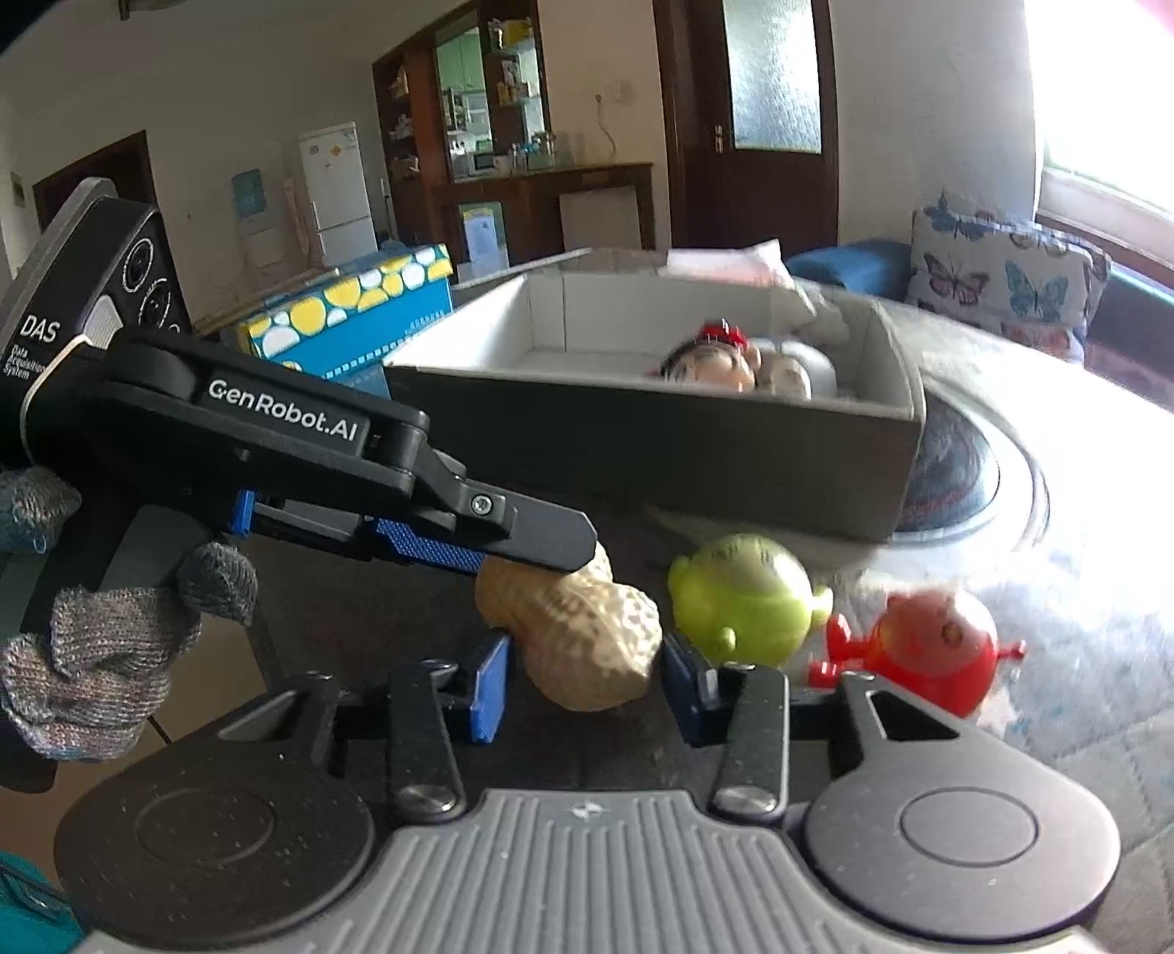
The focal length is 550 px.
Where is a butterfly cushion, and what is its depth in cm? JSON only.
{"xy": [1005, 278], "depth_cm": 110.8}
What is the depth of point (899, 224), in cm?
156.1
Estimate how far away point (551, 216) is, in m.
2.75
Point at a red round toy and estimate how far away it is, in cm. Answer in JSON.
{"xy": [932, 638], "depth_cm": 14.0}
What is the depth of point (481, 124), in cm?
344.4
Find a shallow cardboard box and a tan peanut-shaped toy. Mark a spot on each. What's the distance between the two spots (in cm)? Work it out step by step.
Shallow cardboard box: pixel (660, 454), depth ~ 25.9 cm
Tan peanut-shaped toy: pixel (587, 632), depth ~ 12.7 cm
Difference in the image plane ~ 6.6 cm
Depth difference = 25.9 - 12.7 = 13.2 cm
Total distance = sqrt(difference in the image plane**2 + depth difference**2) = sqrt(6.6**2 + 13.2**2) = 14.8 cm
